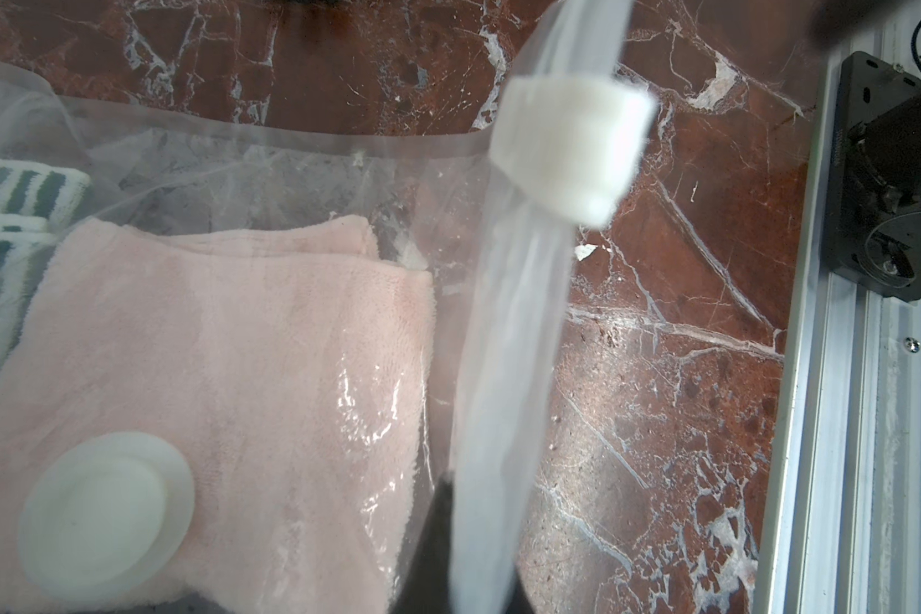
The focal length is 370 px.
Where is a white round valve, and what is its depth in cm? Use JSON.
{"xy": [105, 512], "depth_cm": 14.3}
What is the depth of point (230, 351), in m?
0.168
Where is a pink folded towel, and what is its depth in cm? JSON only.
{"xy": [222, 352], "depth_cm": 16.7}
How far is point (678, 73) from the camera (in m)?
0.302
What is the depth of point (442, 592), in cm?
6.0
